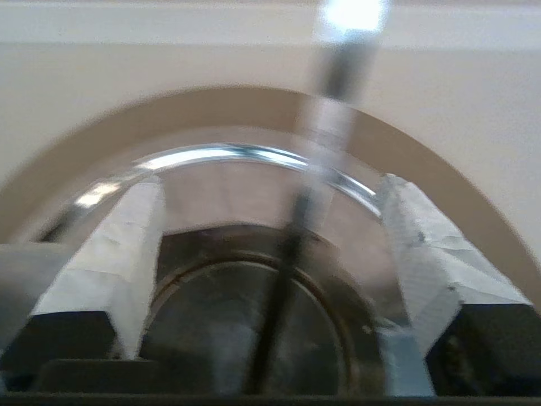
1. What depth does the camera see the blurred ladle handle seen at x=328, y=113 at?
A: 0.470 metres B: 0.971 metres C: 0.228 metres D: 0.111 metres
C
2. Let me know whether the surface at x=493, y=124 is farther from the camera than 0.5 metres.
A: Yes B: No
B
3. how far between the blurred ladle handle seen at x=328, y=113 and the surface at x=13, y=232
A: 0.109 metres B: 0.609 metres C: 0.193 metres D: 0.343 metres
C
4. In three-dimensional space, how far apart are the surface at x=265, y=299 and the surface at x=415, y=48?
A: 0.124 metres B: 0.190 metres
B
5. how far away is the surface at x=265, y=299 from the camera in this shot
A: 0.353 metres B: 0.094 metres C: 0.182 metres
C
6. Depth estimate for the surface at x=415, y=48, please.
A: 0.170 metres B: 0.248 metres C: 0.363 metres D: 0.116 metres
B
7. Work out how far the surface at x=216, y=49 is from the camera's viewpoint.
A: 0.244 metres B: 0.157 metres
A
